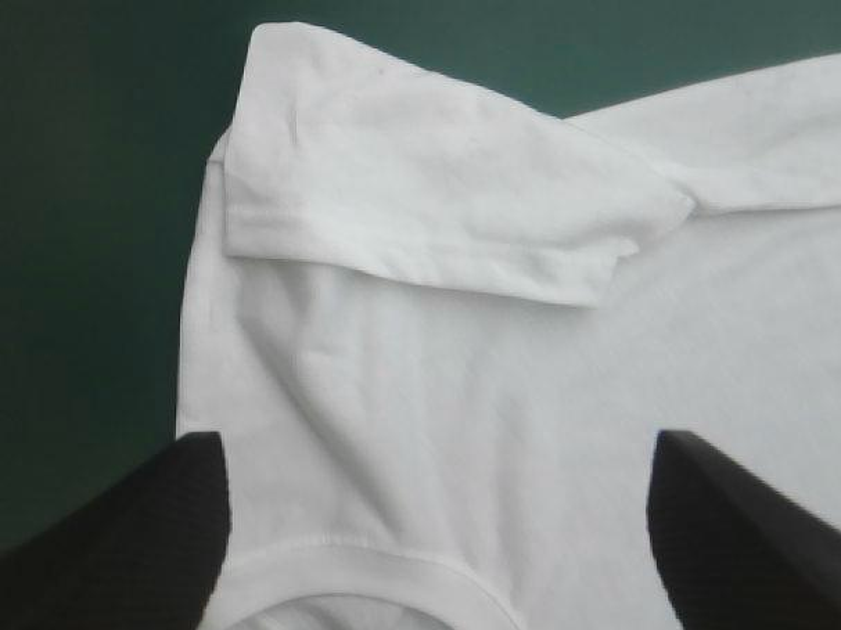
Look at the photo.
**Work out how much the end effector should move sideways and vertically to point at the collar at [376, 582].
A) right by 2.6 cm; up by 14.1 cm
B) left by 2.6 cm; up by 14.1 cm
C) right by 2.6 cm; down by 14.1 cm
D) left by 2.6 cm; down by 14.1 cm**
D

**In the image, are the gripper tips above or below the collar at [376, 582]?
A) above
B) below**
A

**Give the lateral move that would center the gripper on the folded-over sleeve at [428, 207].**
Left by 0.4 cm.

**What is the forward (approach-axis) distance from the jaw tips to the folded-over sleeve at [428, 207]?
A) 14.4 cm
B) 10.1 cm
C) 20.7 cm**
C

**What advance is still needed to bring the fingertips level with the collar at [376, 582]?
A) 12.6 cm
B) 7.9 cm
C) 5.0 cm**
A

